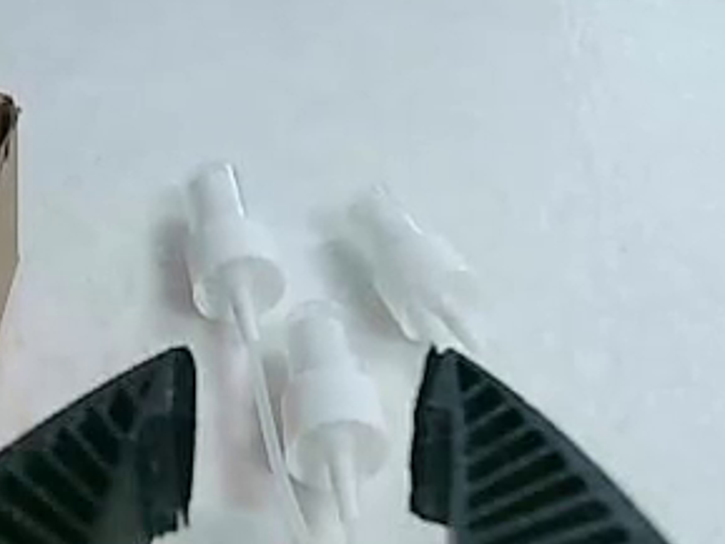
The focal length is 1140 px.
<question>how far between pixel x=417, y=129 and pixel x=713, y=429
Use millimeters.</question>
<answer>About 138 mm apart.</answer>
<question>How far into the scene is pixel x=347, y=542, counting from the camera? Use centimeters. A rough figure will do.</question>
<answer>I'd say 27 cm.</answer>
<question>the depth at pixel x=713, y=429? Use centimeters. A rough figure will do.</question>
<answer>I'd estimate 32 cm.</answer>
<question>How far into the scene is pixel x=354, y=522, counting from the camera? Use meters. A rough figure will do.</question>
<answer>It's 0.27 m away.</answer>
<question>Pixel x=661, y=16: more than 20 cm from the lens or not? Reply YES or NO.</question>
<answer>YES</answer>
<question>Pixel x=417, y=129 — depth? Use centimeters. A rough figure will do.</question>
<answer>Depth: 39 cm.</answer>
